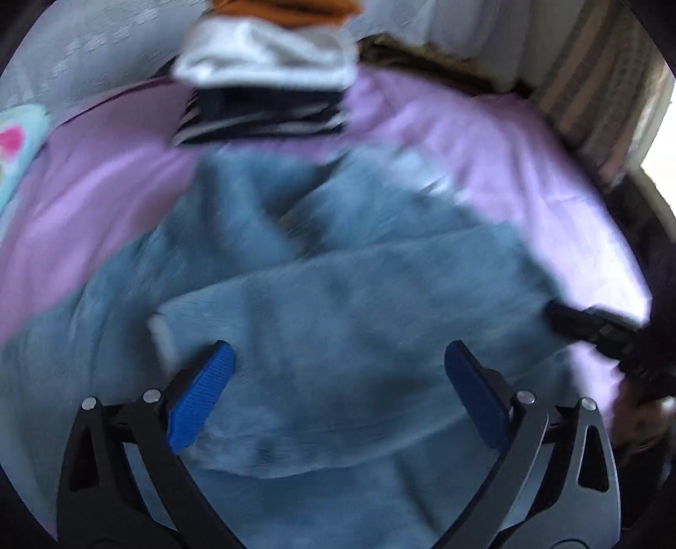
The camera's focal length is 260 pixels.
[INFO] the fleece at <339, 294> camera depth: 13cm
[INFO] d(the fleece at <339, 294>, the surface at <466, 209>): 16cm
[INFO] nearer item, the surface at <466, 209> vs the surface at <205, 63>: the surface at <205, 63>
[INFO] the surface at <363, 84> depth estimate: 35cm
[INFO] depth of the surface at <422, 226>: 20cm
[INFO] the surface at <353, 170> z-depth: 19cm
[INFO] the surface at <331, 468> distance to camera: 9cm
